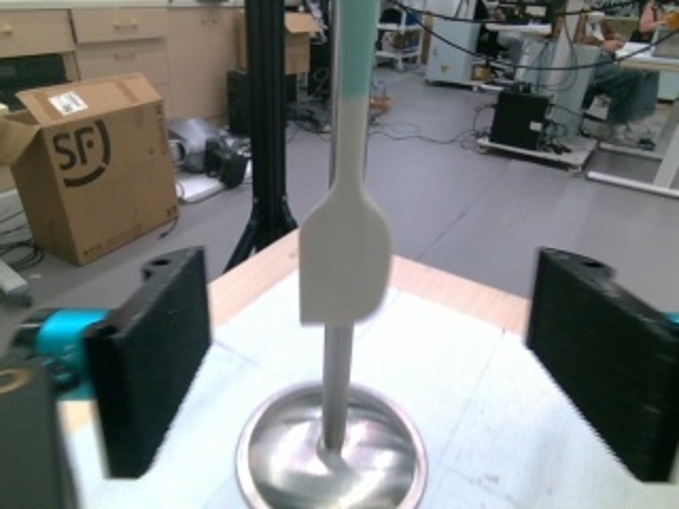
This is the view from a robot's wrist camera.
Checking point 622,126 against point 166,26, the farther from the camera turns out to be point 622,126.
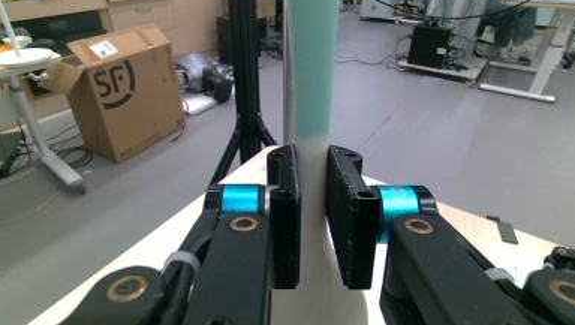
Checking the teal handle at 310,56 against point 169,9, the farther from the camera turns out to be point 169,9.
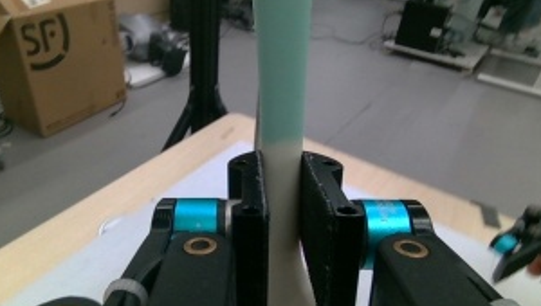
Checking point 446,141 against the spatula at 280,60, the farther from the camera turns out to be point 446,141.
